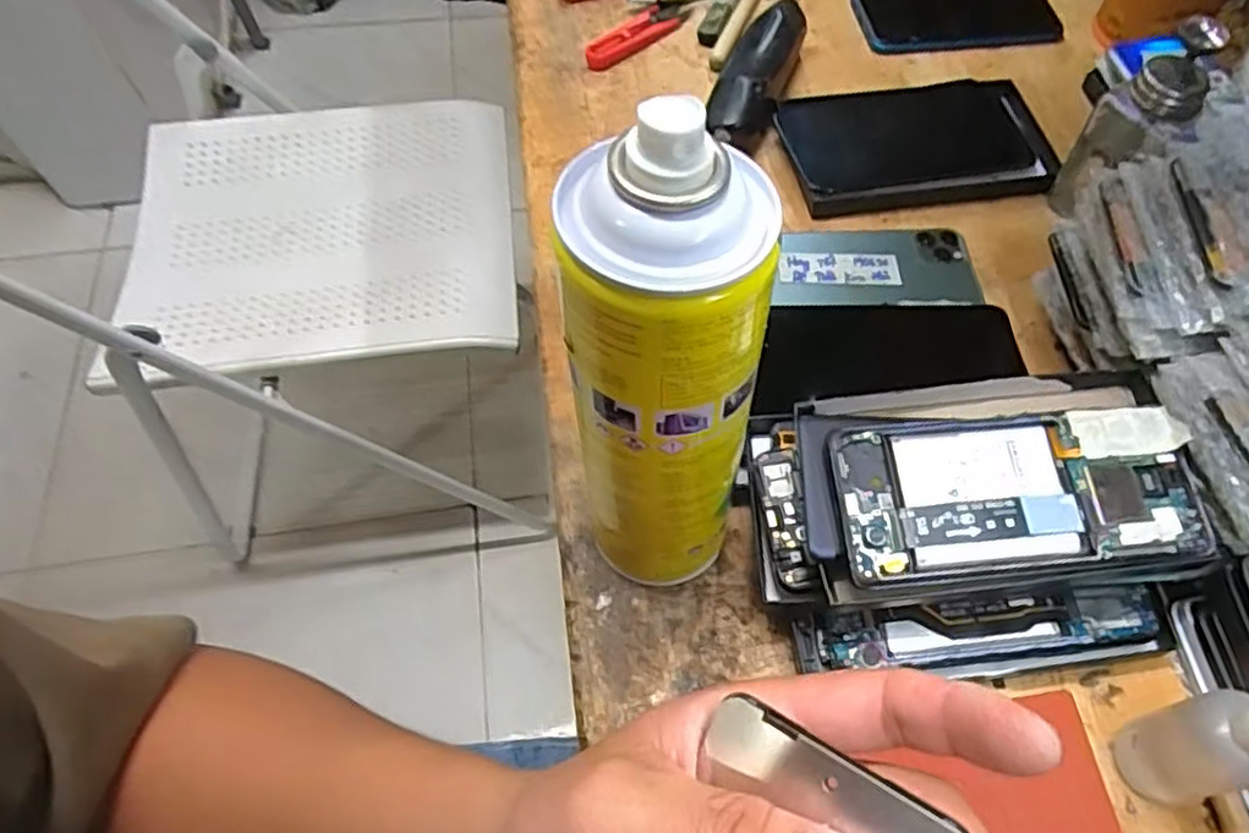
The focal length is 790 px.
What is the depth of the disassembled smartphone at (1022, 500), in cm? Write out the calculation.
Opposite edges: (836, 515), (1196, 488)
Real size parallel to the image plane ≈ 15.5 cm
Apparent size = √((1196 - 836)² + (515 - 488)²) = 361 px
Distance = focal length × real size / apparent size = 790 × 15.5 / 361 = 33.9 cm
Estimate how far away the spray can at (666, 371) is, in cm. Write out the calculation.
Opposite edges: (650, 98), (703, 574)
Real size parallel to the image plane ≈ 17.2 cm
Apparent size = √((703 - 650)² + (574 - 98)²) = 479 px
Distance = focal length × real size / apparent size = 790 × 17.2 / 479 = 28.4 cm
